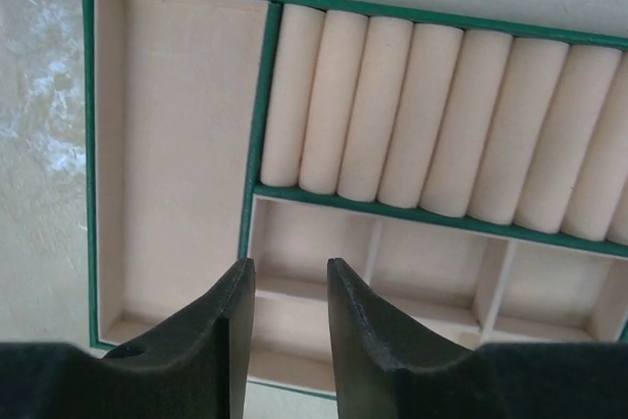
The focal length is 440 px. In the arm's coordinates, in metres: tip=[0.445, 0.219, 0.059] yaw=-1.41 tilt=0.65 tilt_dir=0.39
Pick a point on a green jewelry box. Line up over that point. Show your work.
Green jewelry box: pixel (494, 281)
Spot straight below the gripper: (308, 231)
Offset right in the image ≈ 0.075 m
Offset up in the image ≈ -0.013 m
Image right, in the arm's axes = (cos(yaw), sin(yaw)) = (cos(-1.41), sin(-1.41)) = (0.160, -0.987)
Image up, in the arm's axes = (-sin(yaw), cos(yaw)) = (0.987, 0.160)
Move = offset right · image right + offset up · image up = 0.075 · (0.160, -0.987) + (-0.013) · (0.987, 0.160) = (-0.001, -0.076) m
Target = tip + move = (0.445, 0.219) + (-0.001, -0.076) = (0.444, 0.143) m
Distance to move = √((-0.001)² + (-0.076)²) = 0.076 m
Lined up before the move (within 0.02 m)? 0.076 ≥ 0.02, so no
